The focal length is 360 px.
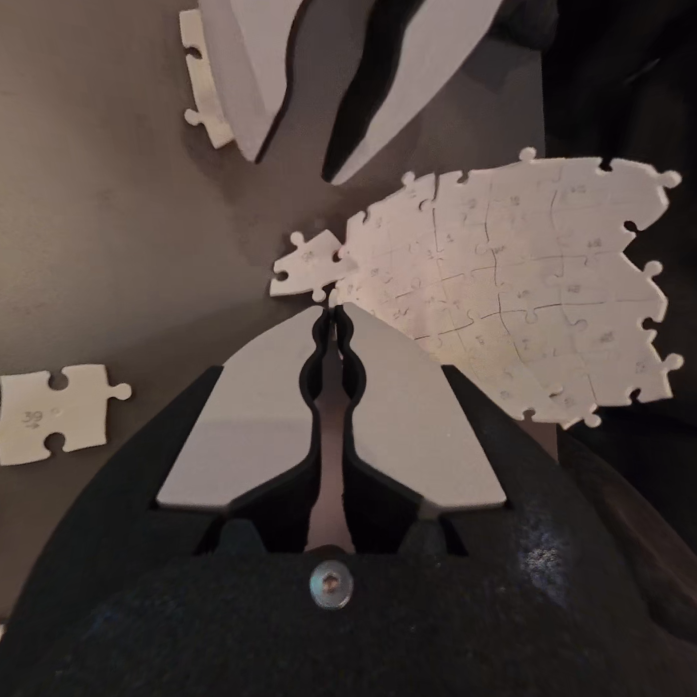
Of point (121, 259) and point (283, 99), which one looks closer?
point (283, 99)

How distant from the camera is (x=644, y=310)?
0.14m

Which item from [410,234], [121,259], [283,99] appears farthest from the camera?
[410,234]

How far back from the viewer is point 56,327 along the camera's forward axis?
11.5 cm

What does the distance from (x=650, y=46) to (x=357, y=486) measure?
0.42 meters

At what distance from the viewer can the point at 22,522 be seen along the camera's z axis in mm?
109

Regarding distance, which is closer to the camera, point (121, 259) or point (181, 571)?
point (181, 571)

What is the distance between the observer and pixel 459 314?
0.588 ft

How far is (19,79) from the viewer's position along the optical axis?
0.11m

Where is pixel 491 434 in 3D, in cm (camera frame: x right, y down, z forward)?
(3.0, 1.8, 7.7)

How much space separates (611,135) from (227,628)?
0.43 m

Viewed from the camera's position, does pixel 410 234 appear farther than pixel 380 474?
Yes

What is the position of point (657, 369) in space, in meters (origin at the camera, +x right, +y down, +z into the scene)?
(0.119, 0.008, 0.143)

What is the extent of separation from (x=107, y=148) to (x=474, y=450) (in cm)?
15.5

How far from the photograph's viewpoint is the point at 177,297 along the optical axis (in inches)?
5.31

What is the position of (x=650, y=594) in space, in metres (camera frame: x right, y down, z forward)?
(0.139, 0.113, 0.175)

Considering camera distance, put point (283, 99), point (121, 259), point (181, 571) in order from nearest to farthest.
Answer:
point (181, 571)
point (283, 99)
point (121, 259)

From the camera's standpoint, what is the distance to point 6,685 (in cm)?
4.4

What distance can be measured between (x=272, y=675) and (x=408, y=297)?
0.15 m

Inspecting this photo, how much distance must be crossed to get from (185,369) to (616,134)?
402mm

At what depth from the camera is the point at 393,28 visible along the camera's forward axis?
8.2cm

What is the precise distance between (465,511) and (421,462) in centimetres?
1.1

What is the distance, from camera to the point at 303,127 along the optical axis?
16.7cm
